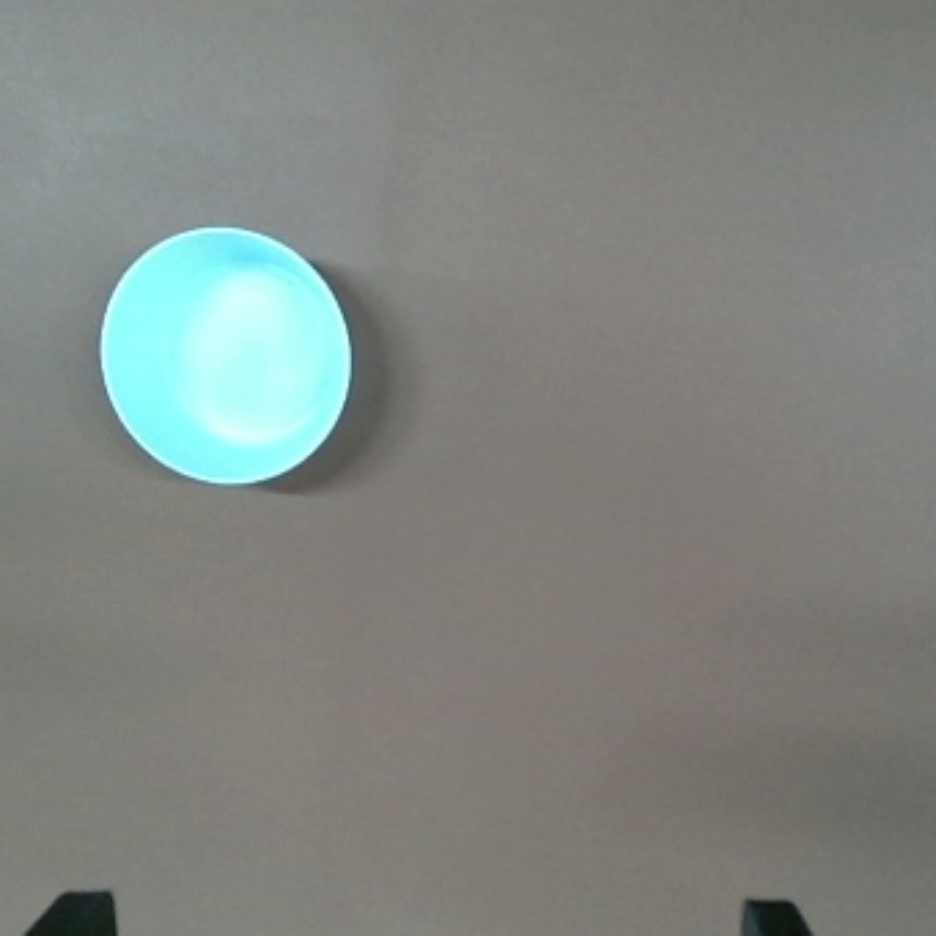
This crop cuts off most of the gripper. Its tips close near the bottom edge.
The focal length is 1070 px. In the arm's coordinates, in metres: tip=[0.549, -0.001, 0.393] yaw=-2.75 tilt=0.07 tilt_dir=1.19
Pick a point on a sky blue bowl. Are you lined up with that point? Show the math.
Sky blue bowl: pixel (223, 338)
Going straight down, the gripper lands at: (519, 524)
Error right in the picture ≈ -0.147 m
Error up in the picture ≈ 0.097 m
Picture right, in the arm's axes = (cos(yaw), sin(yaw)) = (cos(-2.75), sin(-2.75)) = (-0.924, -0.382)
Picture up, in the arm's axes = (-sin(yaw), cos(yaw)) = (0.382, -0.924)
Move = error right × picture right + error up × picture up = -0.147 × (-0.924, -0.382) + 0.097 × (0.382, -0.924) = (0.173, -0.033) m
New position = tip + move = (0.549, -0.001) + (0.173, -0.033) = (0.722, -0.034) m
Length of the move = √(0.173² + (-0.033)²) = 0.176 m
Lined up (within 0.02 m)? 0.176 ≥ 0.02, so no
